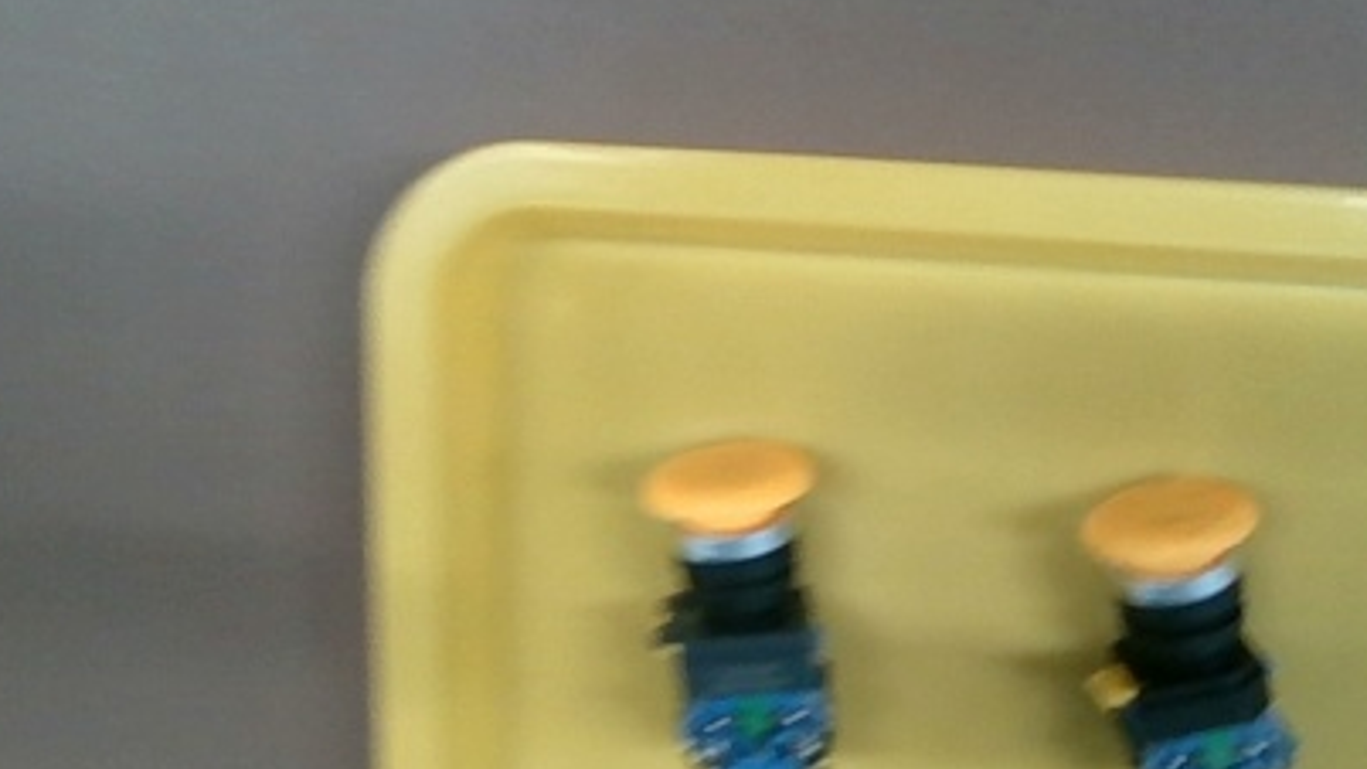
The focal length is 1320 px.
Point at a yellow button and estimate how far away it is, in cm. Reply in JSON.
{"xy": [736, 484], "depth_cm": 29.9}
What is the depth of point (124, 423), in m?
0.333
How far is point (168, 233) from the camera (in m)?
0.319
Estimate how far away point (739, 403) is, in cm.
32.2
